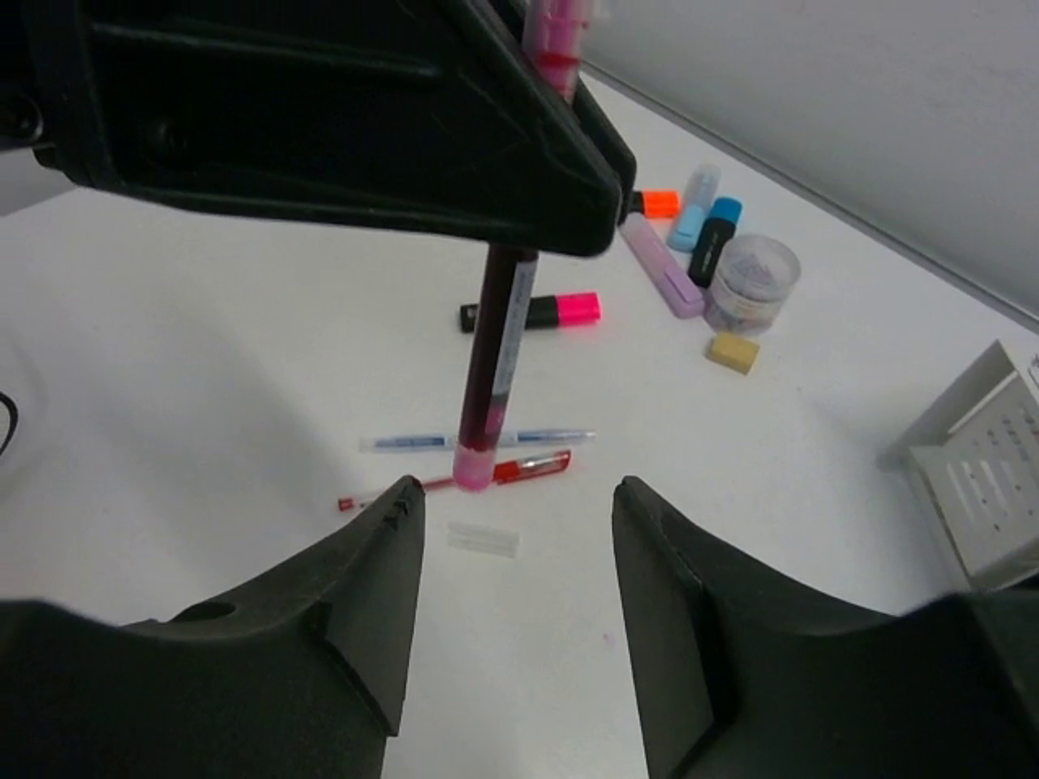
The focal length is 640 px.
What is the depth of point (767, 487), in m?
0.42
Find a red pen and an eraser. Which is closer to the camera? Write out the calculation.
Red pen: pixel (549, 463), depth ≈ 41.3 cm
Eraser: pixel (731, 349), depth ≈ 47.1 cm
Depths: 41.3 < 47.1
Closer: red pen
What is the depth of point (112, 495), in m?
0.39
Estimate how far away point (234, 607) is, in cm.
7.6
